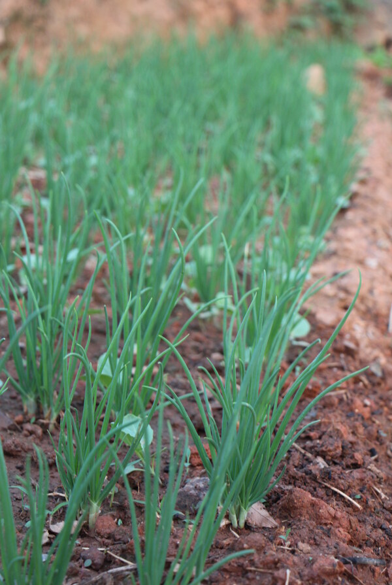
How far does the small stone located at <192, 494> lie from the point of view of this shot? 90.2 cm.
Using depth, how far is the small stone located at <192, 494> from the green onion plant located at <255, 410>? 12.1 cm.
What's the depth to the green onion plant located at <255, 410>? 85.0 cm.
